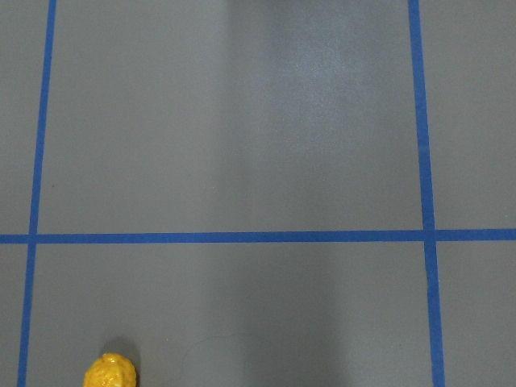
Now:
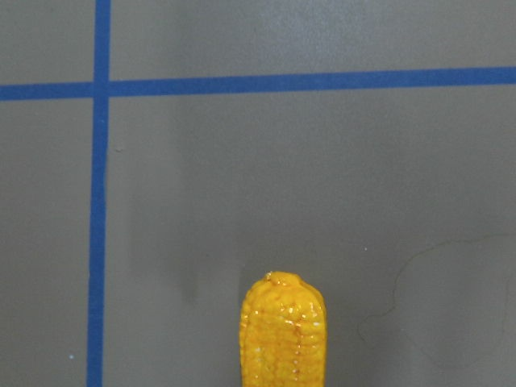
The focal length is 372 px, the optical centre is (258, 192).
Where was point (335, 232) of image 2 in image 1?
[151, 333]
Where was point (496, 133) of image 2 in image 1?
[236, 279]
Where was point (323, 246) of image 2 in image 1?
[145, 341]
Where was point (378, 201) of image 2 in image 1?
[174, 316]
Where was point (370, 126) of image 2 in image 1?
[171, 274]
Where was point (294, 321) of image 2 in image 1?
[112, 385]
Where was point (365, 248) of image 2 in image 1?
[166, 343]
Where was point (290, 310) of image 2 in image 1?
[111, 378]
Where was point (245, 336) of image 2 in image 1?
out of view
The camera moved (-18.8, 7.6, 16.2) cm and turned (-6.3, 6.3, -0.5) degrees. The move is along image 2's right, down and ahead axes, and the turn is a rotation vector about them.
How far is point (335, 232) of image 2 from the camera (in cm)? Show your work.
Match in image 1: (151, 333)
Lens distortion: small
Without the rotation = (151, 333) rotated by (6.3, -6.3, 0.5) degrees = (109, 291)
Shift in x = 109 - 335 = -226 px
Pixels from centre = 109 - 258 = -149 px
Depth = (focal length × move right - pixels from centre × move ahead) / shift = (372 × (-18.8) - (-149) × 16.2) / (-226) = (-6993.6 - (-2413.8)) / (-226) = -4579.8 / (-226) = 20.3 cm
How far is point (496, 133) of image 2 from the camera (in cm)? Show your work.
Match in image 1: (236, 279)
Lens distortion: small
Without the rotation = (236, 279) rotated by (6.3, -6.3, 0.5) degrees = (195, 237)
Shift in x = 195 - 496 = -301 px
Pixels from centre = 195 - 258 = -63 px
Depth = (focal length × move right - pixels from centre × move ahead) / shift = (372 × (-18.8) - (-63) × 16.2) / (-301) = (-6993.6 - (-1020.6)) / (-301) = -5973 / (-301) = 19.8 cm
